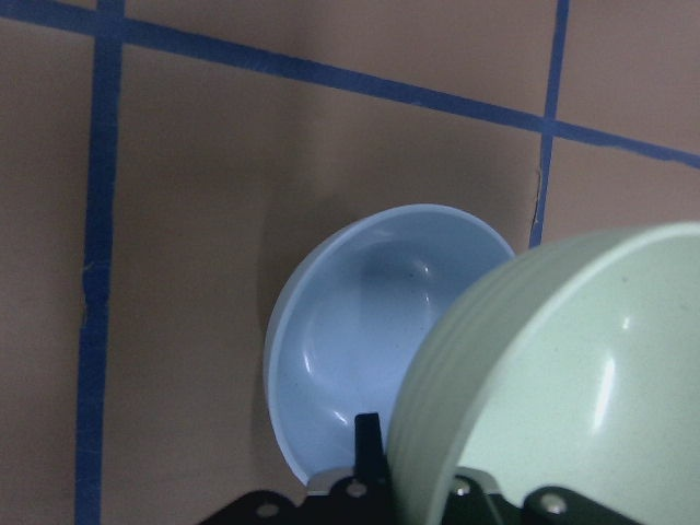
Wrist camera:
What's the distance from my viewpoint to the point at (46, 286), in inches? 7.7 in
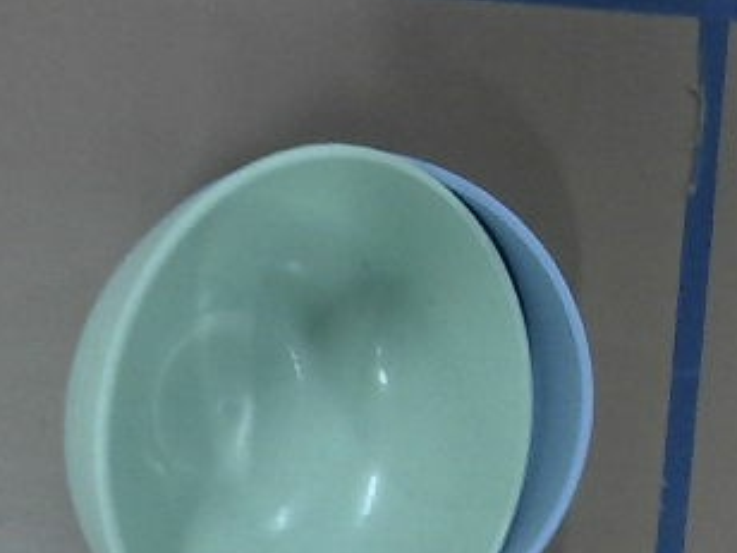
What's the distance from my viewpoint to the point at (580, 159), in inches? 13.8 in
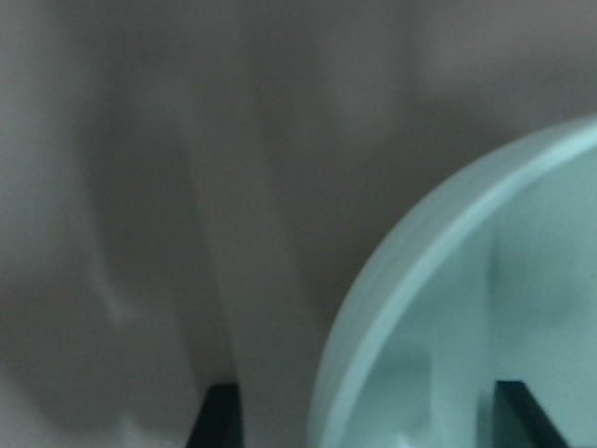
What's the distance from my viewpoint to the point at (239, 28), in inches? 5.1 in
